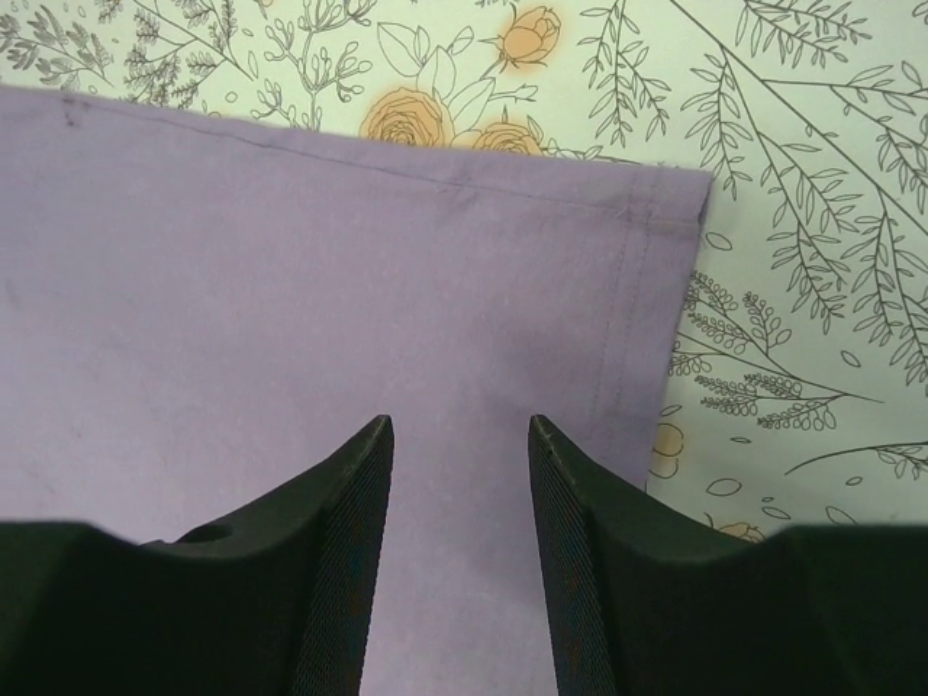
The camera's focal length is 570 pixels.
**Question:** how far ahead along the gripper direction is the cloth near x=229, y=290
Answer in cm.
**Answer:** ~10.0 cm

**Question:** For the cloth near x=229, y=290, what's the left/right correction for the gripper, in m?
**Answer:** 0.102 m to the left

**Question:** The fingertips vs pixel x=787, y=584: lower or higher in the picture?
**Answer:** higher

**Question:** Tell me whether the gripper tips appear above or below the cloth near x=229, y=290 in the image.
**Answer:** below

